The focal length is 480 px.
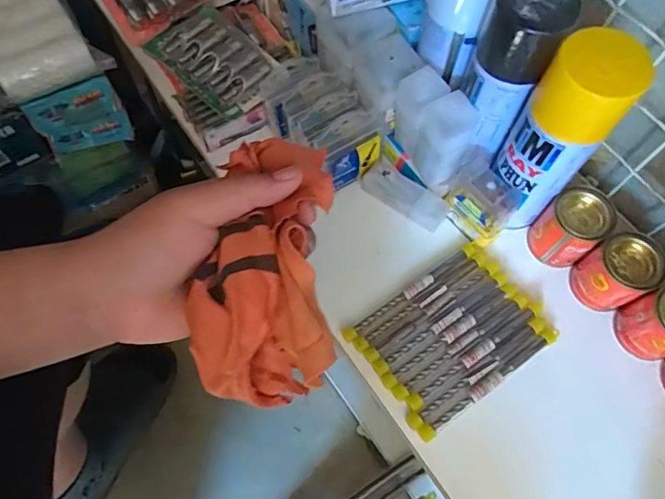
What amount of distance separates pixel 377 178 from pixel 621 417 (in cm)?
33.1

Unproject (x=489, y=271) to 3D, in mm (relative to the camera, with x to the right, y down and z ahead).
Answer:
(155, 21, 476)

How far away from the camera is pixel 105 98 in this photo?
1.760ft

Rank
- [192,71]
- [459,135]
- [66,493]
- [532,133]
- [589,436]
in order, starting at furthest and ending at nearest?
[66,493]
[192,71]
[589,436]
[459,135]
[532,133]

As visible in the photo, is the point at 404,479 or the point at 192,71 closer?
the point at 192,71

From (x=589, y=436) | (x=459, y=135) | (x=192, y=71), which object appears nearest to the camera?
(x=459, y=135)

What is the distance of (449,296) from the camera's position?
18.39 inches

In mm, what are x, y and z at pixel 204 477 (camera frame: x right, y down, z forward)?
(-186, 332, 707)

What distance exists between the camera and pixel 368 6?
46.4 centimetres

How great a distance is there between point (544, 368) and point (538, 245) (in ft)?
0.442

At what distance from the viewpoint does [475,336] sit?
0.452 m

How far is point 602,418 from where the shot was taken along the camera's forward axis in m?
0.472

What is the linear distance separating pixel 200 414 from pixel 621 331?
0.572 m

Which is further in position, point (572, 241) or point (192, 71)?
point (192, 71)

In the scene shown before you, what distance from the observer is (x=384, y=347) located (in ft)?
1.460

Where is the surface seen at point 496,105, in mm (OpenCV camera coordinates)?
(141, -124, 417)

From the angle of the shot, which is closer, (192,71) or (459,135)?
(459,135)

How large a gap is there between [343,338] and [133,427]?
416 millimetres

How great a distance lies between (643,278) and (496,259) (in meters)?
0.127

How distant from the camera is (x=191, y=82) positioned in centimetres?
52.6

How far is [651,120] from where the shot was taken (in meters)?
0.422

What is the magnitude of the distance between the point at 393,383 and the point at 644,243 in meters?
0.254

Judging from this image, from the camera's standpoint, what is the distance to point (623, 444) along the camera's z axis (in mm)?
455
